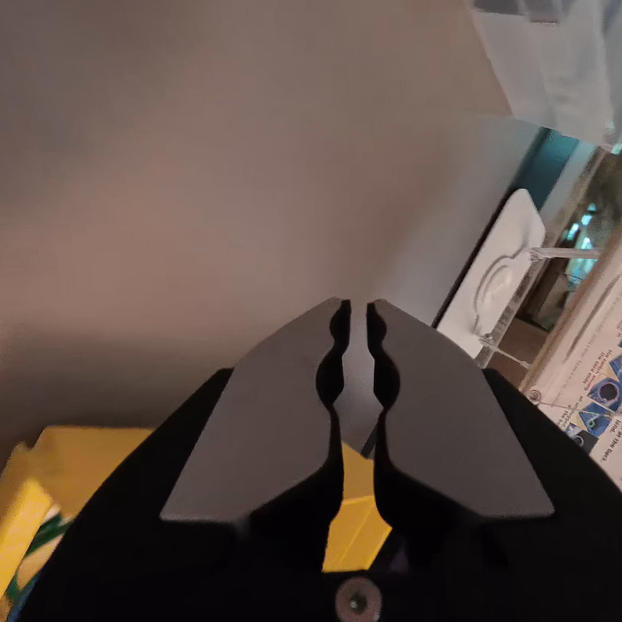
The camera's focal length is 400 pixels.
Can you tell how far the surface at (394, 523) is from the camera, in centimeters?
7.2 cm.

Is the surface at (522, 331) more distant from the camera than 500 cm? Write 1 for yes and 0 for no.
0

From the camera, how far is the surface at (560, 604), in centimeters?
4.4 cm.

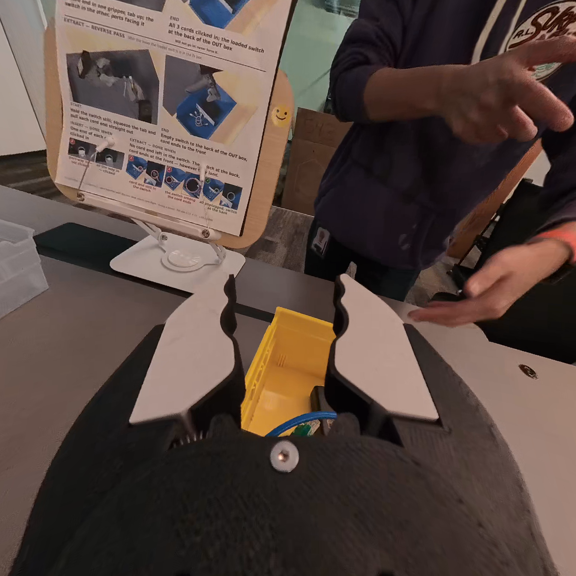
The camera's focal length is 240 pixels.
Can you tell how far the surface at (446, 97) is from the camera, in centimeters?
30.4 cm.

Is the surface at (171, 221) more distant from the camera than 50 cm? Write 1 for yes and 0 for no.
0

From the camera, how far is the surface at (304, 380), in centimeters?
35.1 cm.

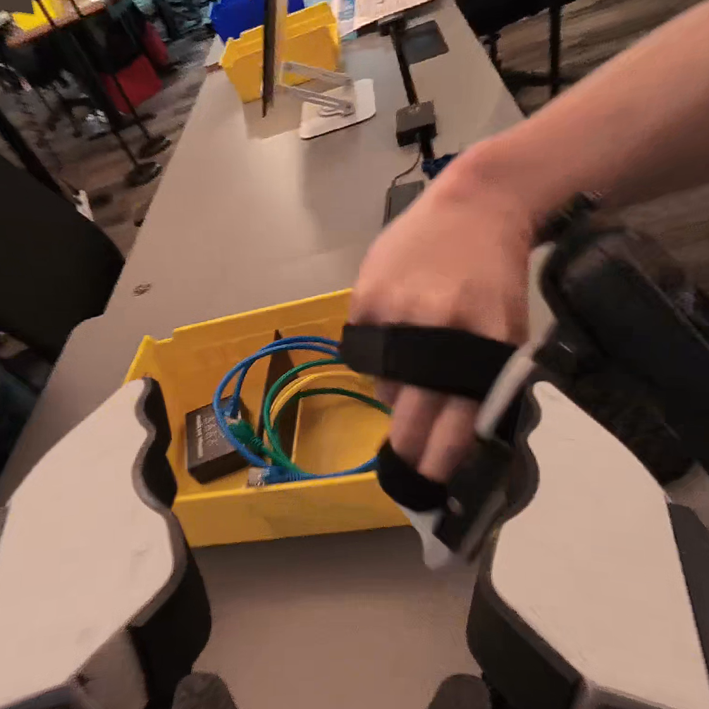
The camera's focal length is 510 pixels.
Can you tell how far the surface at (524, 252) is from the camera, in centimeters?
22.9 cm.

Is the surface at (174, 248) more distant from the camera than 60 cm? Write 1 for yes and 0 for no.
1

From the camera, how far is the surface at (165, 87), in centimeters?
454.0 cm.

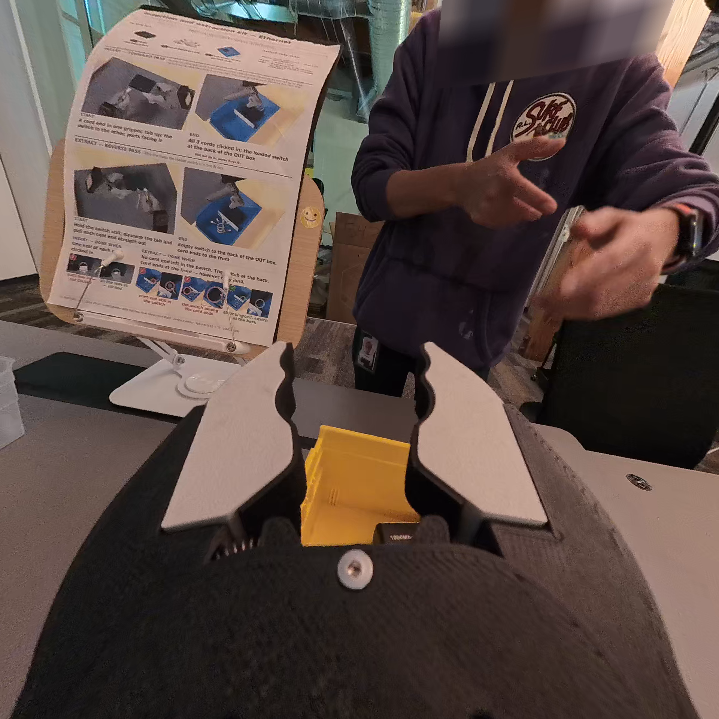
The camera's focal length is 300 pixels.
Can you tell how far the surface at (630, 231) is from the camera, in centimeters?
28.8 cm.

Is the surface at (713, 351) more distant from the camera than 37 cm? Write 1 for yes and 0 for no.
1

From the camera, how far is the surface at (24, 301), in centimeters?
233.1 cm.

